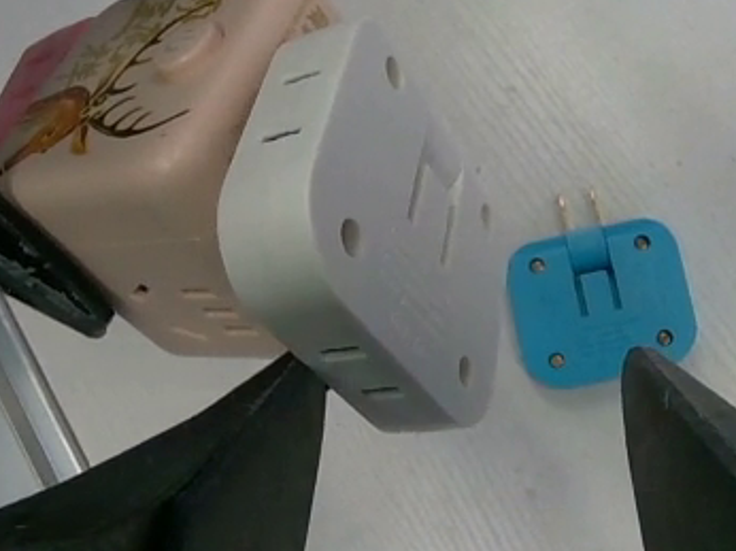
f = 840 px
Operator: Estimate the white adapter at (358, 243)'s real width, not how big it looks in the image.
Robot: 6.5 centimeters
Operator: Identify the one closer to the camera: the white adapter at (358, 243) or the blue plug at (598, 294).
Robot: the white adapter
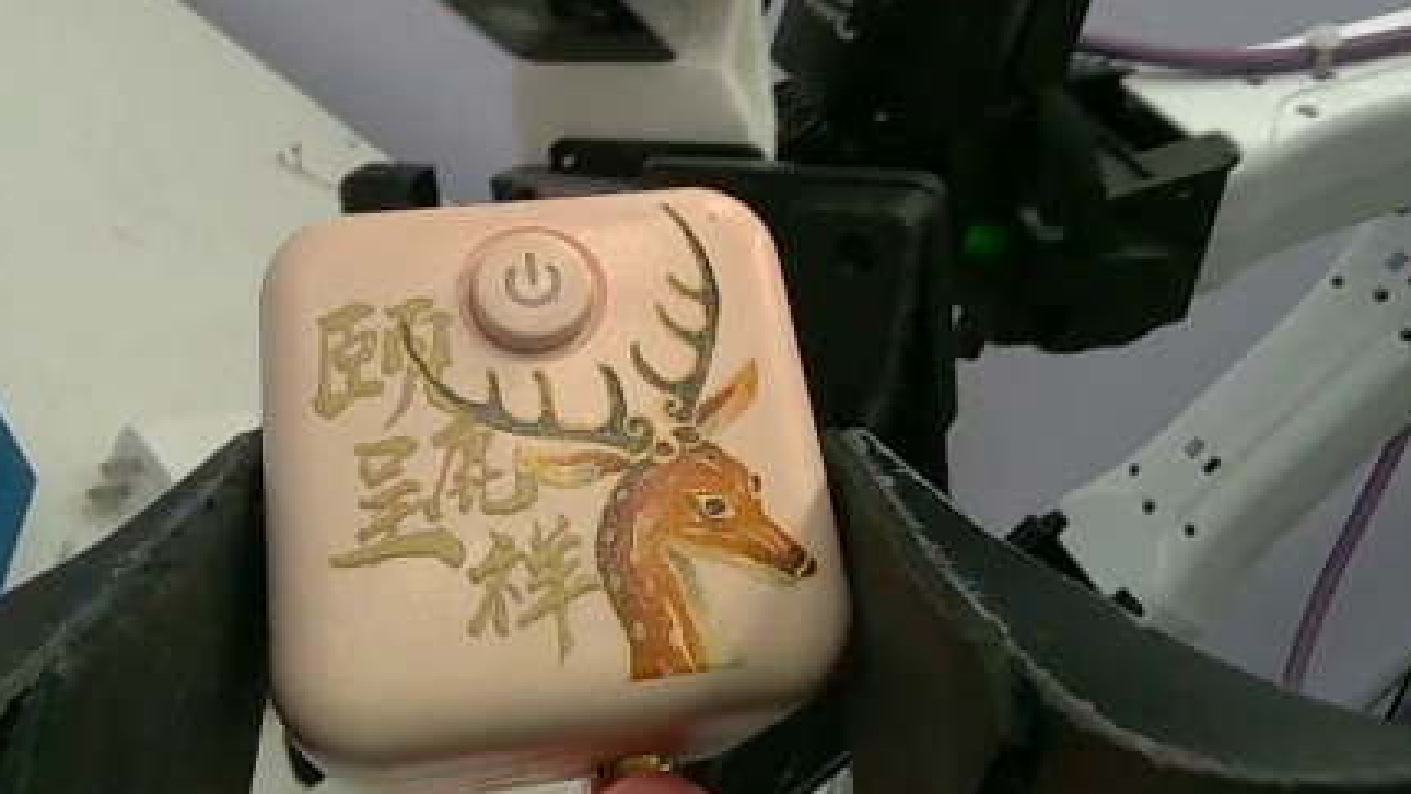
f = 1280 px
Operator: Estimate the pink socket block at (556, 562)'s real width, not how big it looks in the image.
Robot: 5.6 centimeters
